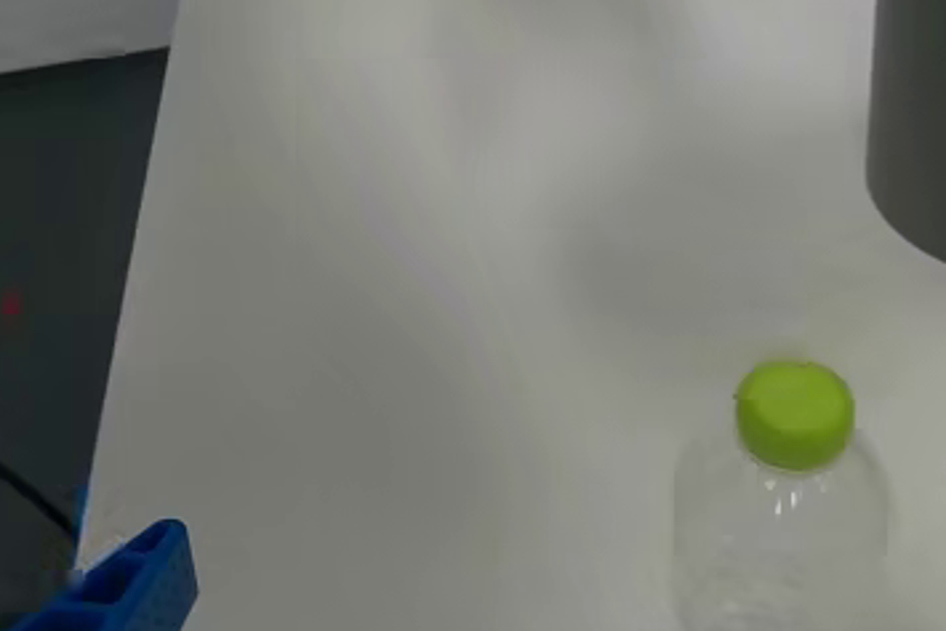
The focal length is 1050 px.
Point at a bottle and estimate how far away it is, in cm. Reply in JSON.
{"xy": [779, 539], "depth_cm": 28.7}
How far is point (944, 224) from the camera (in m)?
0.560
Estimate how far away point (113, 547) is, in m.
0.472
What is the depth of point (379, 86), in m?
0.716
